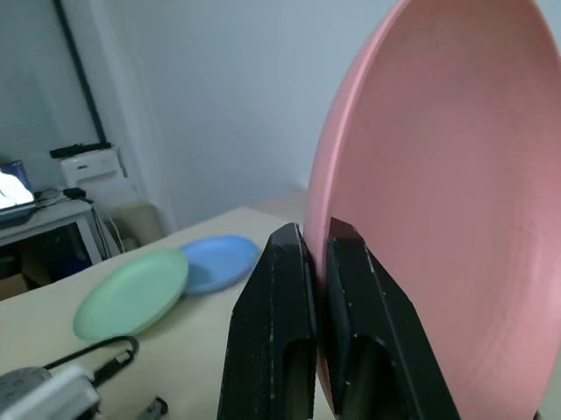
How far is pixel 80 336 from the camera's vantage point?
1.563ft

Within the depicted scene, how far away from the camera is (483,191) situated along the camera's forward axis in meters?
0.168

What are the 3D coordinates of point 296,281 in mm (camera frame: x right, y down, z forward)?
(4, 14, 67)

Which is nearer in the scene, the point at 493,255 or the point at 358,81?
the point at 358,81

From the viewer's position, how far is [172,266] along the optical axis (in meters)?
0.582

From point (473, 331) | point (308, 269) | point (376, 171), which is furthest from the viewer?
point (473, 331)

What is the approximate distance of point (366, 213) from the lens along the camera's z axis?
0.115 metres

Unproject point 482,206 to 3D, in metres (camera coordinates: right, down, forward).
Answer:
(0.101, -0.001, 0.170)

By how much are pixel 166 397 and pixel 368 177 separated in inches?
14.05

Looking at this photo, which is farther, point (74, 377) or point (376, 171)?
point (74, 377)

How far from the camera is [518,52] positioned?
5.74 inches

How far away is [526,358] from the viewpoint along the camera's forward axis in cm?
16.6

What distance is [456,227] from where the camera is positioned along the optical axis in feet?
0.530

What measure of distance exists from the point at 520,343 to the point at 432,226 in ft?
0.267

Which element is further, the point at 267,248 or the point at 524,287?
the point at 524,287

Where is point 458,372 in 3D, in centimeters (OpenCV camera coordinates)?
(8.2, 7.4, 15.5)

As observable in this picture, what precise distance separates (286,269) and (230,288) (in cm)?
50.1

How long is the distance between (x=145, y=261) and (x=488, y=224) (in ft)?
1.847

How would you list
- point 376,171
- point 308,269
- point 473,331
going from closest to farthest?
1. point 308,269
2. point 376,171
3. point 473,331

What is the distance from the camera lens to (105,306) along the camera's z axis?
0.550 m

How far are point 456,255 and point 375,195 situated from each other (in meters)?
0.074

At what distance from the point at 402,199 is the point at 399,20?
0.062m

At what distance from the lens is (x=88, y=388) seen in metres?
0.181
